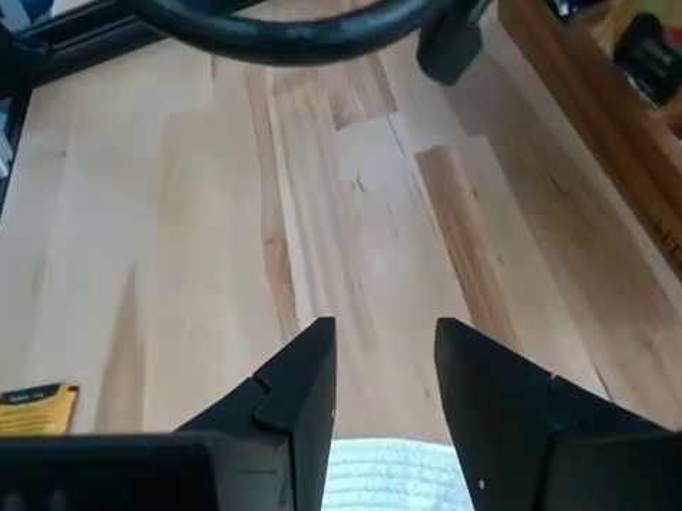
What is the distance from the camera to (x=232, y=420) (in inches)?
2.39

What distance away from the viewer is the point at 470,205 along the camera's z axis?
26.0cm

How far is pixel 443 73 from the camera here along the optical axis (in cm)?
22.5

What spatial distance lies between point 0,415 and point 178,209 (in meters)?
0.159

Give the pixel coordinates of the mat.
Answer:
[394,478]

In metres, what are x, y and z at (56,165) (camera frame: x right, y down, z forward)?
(-0.230, -0.073, 0.378)

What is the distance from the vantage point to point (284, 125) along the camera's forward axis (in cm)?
33.1

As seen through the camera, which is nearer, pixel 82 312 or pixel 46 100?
pixel 82 312

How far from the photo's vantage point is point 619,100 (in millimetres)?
213

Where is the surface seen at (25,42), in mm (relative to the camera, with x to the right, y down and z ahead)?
(-285, -193, 422)

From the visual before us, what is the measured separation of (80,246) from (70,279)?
0.026 metres

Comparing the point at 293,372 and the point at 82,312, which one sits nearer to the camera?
the point at 293,372

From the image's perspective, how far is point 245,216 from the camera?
0.300 meters

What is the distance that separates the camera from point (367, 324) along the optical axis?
24.3cm

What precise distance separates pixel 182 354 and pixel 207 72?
24.1 centimetres

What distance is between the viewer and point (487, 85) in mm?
298

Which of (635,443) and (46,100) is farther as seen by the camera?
(46,100)

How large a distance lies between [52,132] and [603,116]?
41.9 cm
